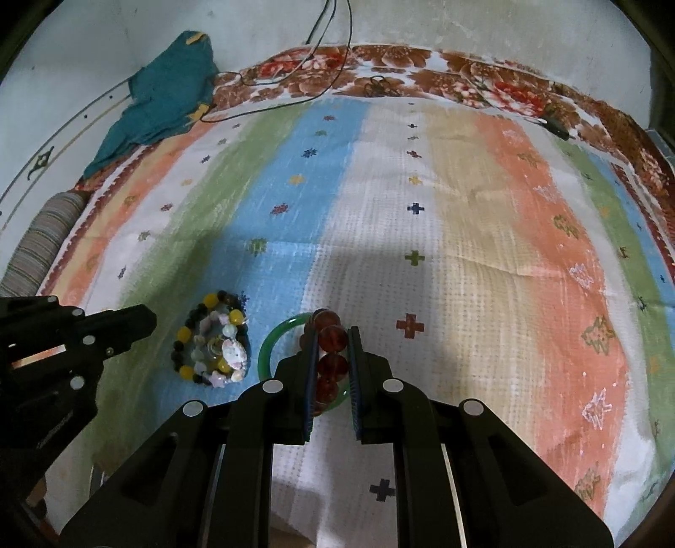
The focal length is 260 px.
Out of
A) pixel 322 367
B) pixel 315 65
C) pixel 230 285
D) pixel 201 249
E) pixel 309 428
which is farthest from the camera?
pixel 315 65

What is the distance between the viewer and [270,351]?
0.18 meters

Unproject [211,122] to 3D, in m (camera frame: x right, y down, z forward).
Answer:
(-0.295, -0.363, 0.482)

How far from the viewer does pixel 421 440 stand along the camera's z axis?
5.5cm

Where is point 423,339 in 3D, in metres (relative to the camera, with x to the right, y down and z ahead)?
(0.060, 0.044, 0.170)

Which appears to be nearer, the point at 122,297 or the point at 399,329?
the point at 399,329

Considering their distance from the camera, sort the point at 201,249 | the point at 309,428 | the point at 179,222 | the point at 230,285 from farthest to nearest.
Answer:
the point at 179,222 > the point at 201,249 > the point at 230,285 > the point at 309,428

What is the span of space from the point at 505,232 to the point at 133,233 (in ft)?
1.52

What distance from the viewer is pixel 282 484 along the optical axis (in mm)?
126

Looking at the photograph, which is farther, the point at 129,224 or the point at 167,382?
the point at 129,224

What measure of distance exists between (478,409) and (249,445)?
0.216 feet

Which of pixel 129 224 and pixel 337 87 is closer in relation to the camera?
pixel 129 224

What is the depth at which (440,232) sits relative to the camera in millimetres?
220

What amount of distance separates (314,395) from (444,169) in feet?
0.97

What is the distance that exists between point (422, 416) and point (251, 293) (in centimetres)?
18.0

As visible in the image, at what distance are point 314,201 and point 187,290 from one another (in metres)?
0.16

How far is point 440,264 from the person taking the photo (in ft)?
0.66

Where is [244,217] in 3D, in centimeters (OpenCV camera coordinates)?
(-10.2, -6.4, 26.9)

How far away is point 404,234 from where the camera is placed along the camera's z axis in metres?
0.22

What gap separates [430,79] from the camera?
462 millimetres

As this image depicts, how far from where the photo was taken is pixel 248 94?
544 millimetres

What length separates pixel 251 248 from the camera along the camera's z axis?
0.788ft

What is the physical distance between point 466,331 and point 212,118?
0.68m
